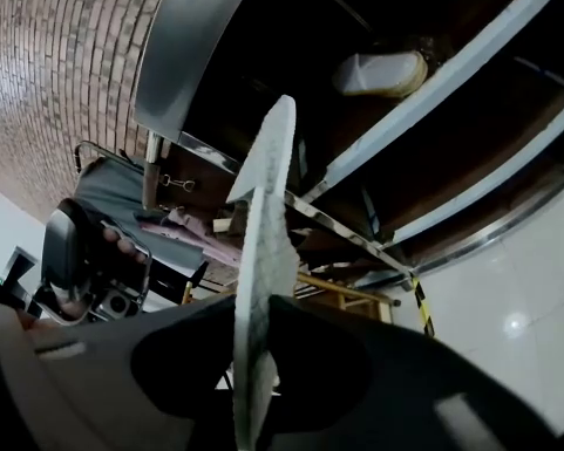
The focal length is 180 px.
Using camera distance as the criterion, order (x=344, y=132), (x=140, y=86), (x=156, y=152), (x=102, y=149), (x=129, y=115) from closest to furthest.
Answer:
(x=140, y=86) < (x=156, y=152) < (x=344, y=132) < (x=102, y=149) < (x=129, y=115)

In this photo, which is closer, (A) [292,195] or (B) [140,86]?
(B) [140,86]

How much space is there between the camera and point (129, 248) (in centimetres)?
13.2

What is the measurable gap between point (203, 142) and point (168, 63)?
0.358 ft

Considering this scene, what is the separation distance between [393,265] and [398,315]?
0.419 meters

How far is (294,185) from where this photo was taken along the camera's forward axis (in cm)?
34.7

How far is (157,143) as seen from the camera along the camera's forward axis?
8.57 inches

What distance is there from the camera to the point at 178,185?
305 mm

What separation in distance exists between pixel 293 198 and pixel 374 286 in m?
0.645

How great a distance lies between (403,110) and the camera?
0.194 metres

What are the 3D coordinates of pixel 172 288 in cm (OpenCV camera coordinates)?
(-60.1, 37.2, 86.4)

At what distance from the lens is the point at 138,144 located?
0.633 meters

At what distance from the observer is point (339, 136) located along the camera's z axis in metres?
0.303

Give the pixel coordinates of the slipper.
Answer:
(262, 250)

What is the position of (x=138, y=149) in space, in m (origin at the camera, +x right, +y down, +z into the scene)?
(-0.696, -0.369, 0.651)

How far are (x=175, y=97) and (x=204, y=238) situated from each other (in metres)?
0.466

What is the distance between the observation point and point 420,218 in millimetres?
412

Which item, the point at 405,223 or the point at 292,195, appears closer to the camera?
the point at 292,195
